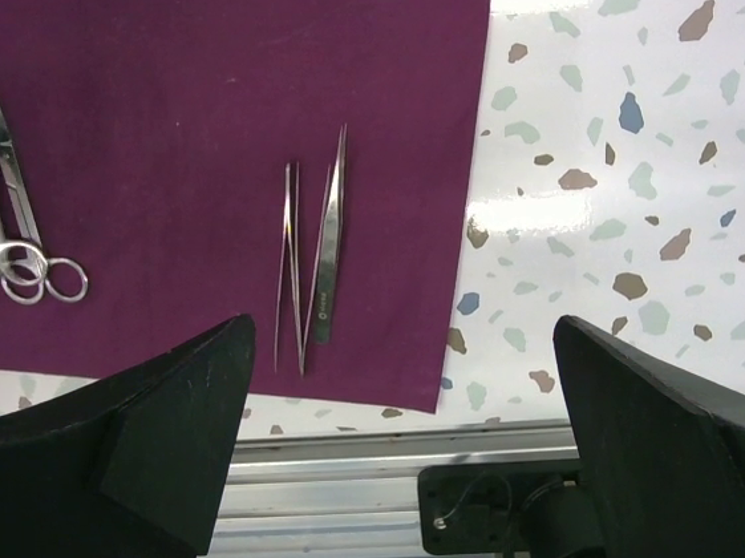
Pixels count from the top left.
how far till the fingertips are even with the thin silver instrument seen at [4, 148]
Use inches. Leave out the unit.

5.9

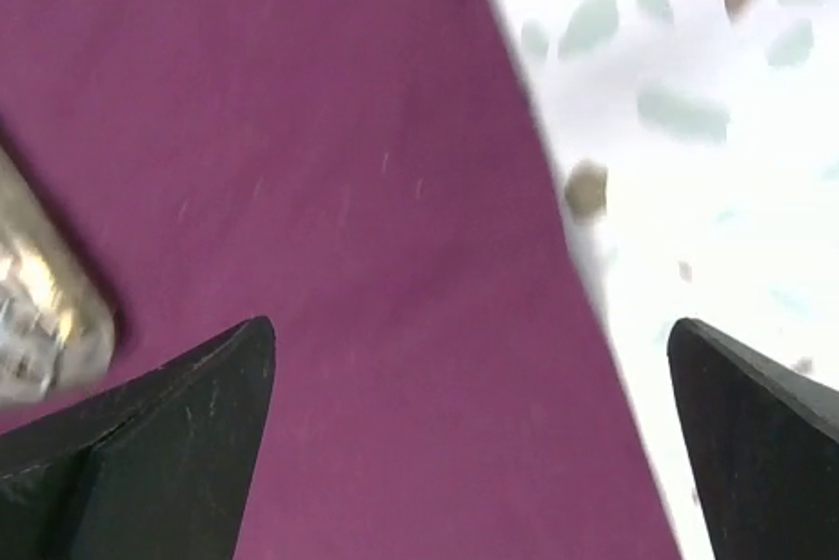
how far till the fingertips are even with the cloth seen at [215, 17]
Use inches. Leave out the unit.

4.7

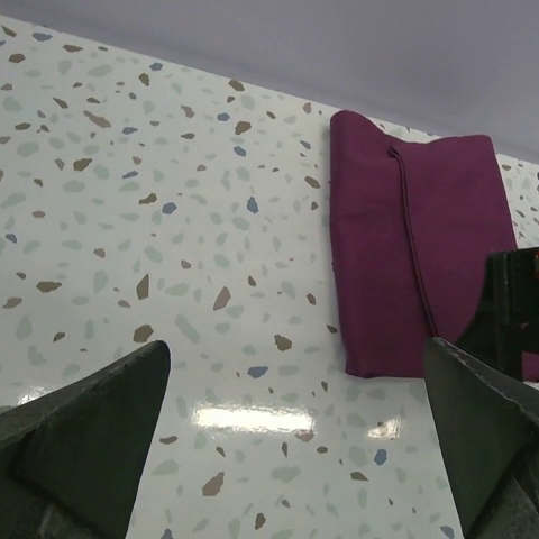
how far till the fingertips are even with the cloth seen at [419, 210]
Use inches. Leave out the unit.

12.6

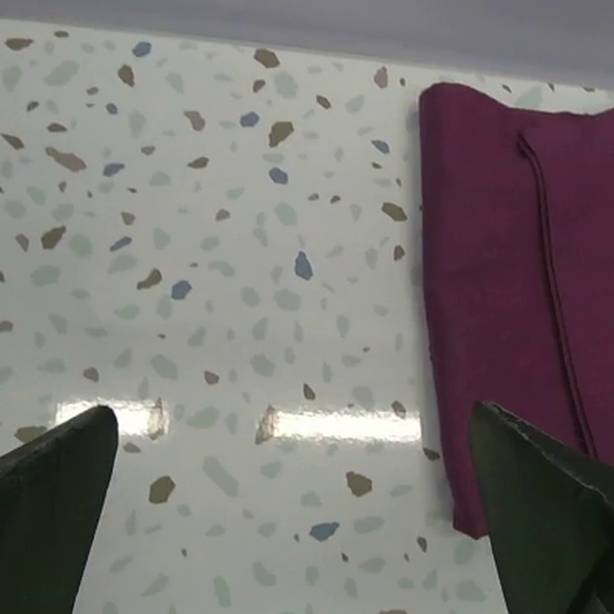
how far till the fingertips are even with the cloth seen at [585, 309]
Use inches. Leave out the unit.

8.2

